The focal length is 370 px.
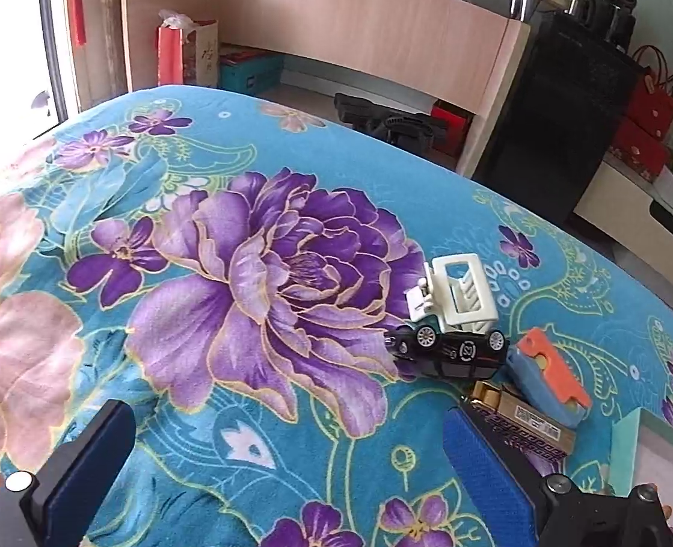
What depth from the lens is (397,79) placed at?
125.4 centimetres

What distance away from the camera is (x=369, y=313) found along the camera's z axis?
0.749 feet

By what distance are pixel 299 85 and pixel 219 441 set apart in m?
1.74

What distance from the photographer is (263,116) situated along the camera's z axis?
0.37 m

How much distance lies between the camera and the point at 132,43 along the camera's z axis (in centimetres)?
100.3

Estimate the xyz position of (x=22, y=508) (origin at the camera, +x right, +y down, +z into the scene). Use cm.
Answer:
(-6.3, 4.9, 4.4)

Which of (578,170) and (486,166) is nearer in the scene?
(578,170)

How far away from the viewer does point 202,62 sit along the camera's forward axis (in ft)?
3.70

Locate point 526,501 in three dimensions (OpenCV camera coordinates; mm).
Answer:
(45, 50, 64)

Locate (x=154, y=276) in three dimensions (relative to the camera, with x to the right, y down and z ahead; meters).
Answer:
(-0.112, 0.001, 0.208)

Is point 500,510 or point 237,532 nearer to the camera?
point 500,510

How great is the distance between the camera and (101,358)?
164mm

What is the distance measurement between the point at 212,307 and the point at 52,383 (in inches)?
4.06

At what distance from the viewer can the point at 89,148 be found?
0.929ft

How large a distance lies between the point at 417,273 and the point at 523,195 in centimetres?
111.9

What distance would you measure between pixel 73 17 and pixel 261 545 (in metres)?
1.51

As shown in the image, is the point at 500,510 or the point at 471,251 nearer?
the point at 500,510

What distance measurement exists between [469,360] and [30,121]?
1954mm

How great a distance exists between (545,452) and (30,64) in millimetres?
1882

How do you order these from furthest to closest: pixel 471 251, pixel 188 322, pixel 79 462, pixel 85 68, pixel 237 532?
1. pixel 85 68
2. pixel 471 251
3. pixel 188 322
4. pixel 237 532
5. pixel 79 462

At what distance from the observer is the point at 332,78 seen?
1512 millimetres

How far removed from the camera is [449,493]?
16.0 centimetres

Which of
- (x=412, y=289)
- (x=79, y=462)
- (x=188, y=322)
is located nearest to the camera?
(x=79, y=462)
